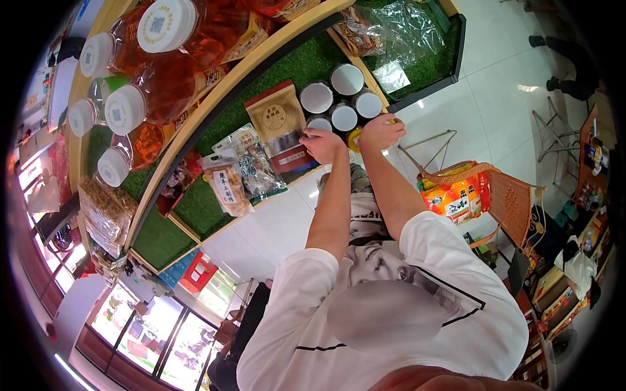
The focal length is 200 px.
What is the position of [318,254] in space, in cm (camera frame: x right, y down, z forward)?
(0.2, 9.4, 31.2)

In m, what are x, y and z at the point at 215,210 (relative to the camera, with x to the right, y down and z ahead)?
(-0.522, 0.072, 0.928)

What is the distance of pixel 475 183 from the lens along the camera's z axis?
79.6 cm

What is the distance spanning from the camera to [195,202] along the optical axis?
34.88 inches

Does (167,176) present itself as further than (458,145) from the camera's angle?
No

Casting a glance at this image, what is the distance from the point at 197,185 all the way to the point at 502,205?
1.547 meters

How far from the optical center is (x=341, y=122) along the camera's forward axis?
516mm

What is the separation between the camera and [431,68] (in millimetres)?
566

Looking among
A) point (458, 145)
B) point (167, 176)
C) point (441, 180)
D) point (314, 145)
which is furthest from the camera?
point (458, 145)

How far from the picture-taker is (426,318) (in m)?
0.179

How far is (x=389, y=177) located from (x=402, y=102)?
389 millimetres

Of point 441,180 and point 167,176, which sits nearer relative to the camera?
point 167,176

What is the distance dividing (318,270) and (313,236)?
80mm

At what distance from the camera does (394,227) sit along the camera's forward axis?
0.333 m

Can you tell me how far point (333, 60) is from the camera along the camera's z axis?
537mm

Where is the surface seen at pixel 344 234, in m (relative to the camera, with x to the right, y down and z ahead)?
(0.049, 0.071, 0.364)

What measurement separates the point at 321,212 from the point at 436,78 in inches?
27.11

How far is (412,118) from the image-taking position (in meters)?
1.238

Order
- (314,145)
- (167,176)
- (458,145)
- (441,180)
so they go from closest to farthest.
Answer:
(167,176) < (314,145) < (441,180) < (458,145)

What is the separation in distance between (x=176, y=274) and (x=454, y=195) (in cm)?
243.8

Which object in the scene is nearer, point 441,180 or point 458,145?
point 441,180

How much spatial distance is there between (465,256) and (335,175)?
1.048 ft

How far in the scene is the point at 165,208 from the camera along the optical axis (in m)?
0.836
